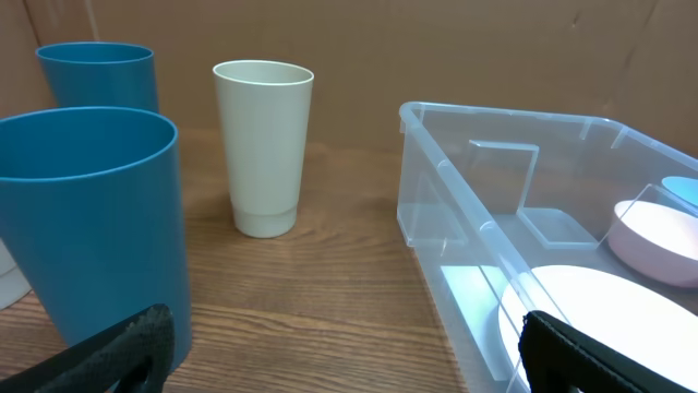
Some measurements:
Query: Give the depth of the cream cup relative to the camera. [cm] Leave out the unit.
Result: 31.5
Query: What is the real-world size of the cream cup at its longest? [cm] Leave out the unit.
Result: 18.1
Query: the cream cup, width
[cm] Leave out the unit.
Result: 7.4
